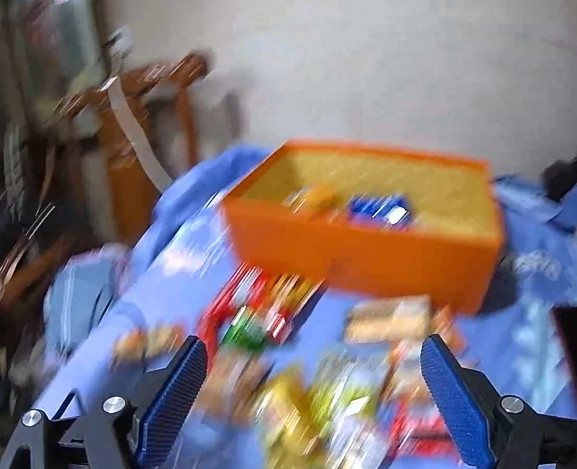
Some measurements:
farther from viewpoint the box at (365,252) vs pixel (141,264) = pixel (141,264)
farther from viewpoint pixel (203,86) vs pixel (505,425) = pixel (203,86)
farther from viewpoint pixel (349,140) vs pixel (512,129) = pixel (349,140)
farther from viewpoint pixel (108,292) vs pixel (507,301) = pixel (108,292)
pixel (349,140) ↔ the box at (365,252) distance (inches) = 15.1
